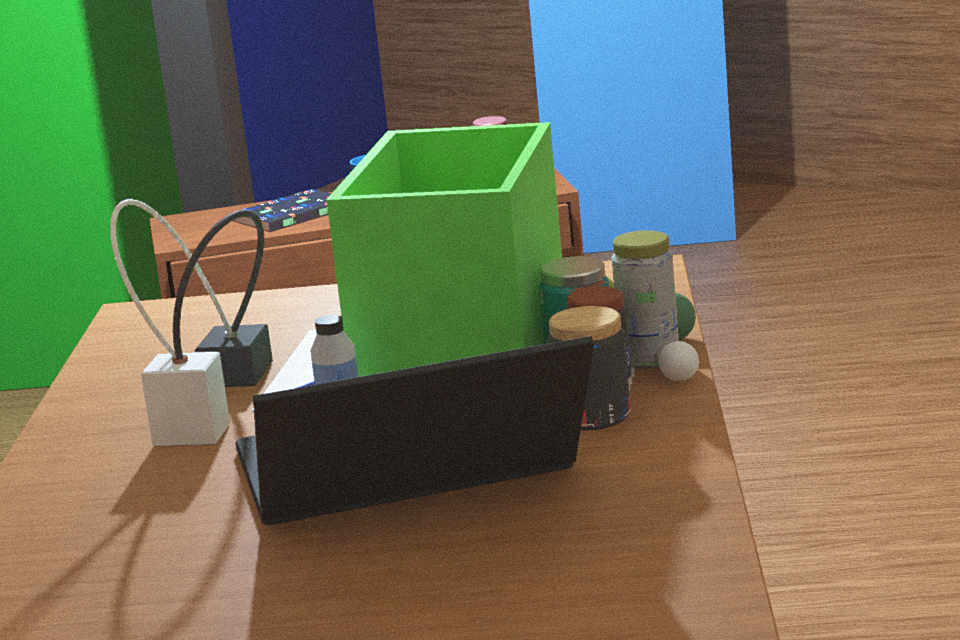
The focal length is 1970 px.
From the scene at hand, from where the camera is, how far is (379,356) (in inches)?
85.48

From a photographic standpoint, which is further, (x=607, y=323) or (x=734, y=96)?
(x=734, y=96)

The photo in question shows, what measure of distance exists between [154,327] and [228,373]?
182mm

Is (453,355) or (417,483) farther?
(453,355)

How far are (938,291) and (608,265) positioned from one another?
7.383ft

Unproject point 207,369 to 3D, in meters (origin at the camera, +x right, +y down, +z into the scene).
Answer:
(-0.285, 0.052, 2.061)

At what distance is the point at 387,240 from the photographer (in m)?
2.124

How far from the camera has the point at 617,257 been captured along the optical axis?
2.139m

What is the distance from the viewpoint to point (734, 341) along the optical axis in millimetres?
4414

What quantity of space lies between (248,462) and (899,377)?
239.4 centimetres

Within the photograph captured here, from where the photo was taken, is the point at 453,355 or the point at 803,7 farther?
the point at 803,7

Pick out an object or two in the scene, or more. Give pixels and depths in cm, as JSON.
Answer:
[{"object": "jar", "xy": [646, 293], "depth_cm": 212.8}, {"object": "laptop", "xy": [416, 431], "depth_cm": 181.2}]

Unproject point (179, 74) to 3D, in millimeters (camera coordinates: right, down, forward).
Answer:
(-608, -496, 3991)

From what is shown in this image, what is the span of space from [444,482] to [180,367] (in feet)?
1.136

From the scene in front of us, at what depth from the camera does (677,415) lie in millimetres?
2032

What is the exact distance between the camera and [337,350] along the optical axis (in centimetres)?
208.6

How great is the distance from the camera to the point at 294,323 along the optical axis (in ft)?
8.000

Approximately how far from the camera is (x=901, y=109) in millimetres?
5304
